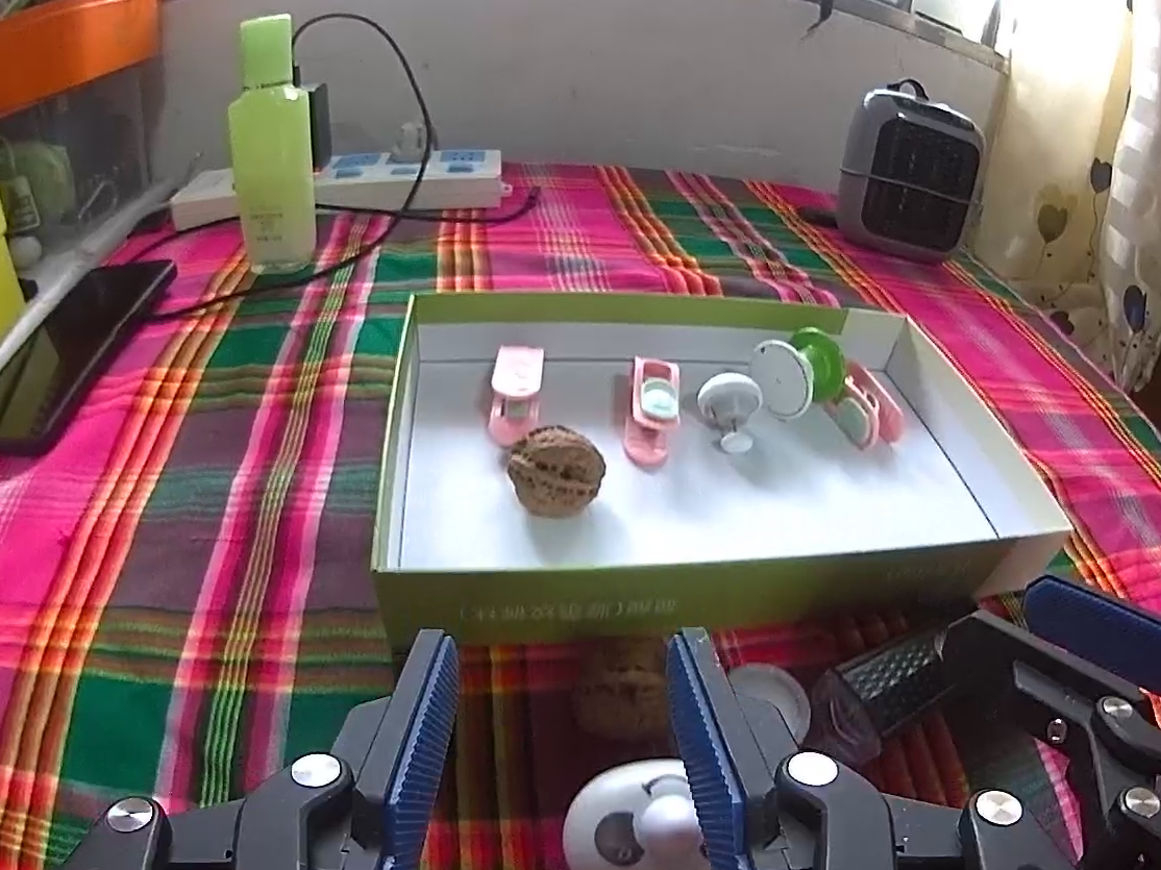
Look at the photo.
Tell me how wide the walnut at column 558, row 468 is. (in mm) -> A gripper closing on the walnut at column 558, row 468 needs an opening of about 30 millimeters.
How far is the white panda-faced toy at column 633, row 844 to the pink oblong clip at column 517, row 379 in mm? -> The distance of the white panda-faced toy at column 633, row 844 from the pink oblong clip at column 517, row 379 is about 162 millimeters.
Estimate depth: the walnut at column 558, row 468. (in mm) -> The camera depth at the walnut at column 558, row 468 is 203 millimeters.
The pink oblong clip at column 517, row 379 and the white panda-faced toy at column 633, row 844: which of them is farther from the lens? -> Comparing how far the pink oblong clip at column 517, row 379 and the white panda-faced toy at column 633, row 844 are from the camera, the farther is the pink oblong clip.
